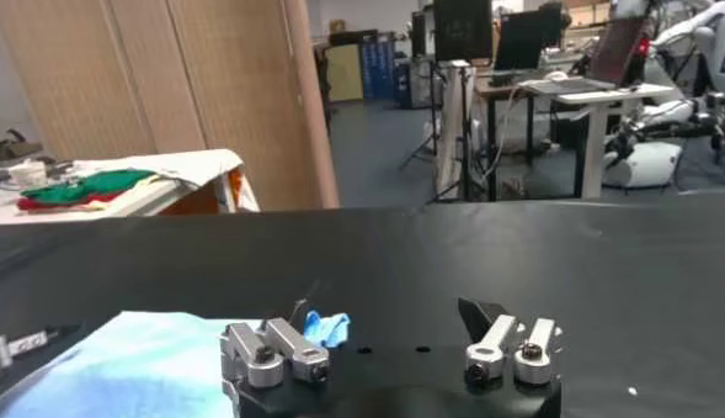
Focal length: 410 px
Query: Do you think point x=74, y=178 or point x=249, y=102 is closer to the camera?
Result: Point x=74, y=178
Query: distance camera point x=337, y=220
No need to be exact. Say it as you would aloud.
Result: Sixty-nine centimetres
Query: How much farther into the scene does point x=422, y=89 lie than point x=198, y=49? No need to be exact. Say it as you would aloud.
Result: Four hundred seventeen centimetres
